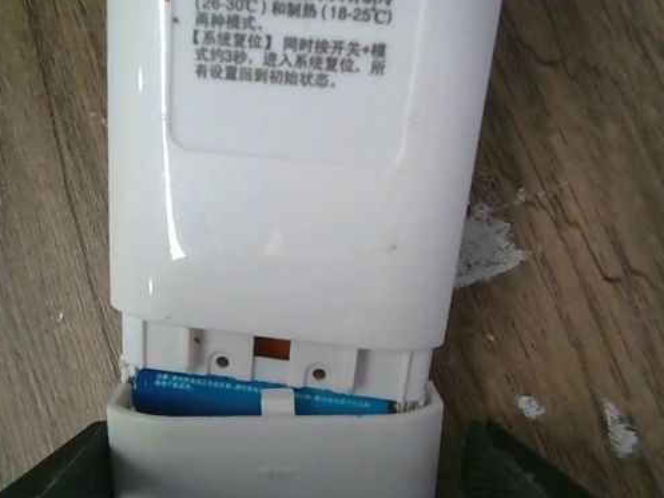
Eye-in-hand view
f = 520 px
What is the depth value of the spot at (389,443)? (Unit: centimetres) Return JSON. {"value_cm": 7.7}
At what distance from the camera does the remote located at (297,67) appear? (Unit: centimetres) Return JSON. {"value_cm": 6.9}
Estimate the camera's range to the spot at (488,266). (Unit: centimetres) Return JSON. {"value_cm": 10.3}
How far is the spot at (432,267) from me, looking through this camera? (Unit: centimetres) Return JSON. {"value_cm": 7.6}
What is the distance between the camera and the partly slid white battery cover located at (270,493)? (Unit: centimetres) Return JSON. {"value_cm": 7.7}
Estimate depth: the spot at (361,52). (Unit: centimetres) Return JSON. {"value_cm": 6.9}
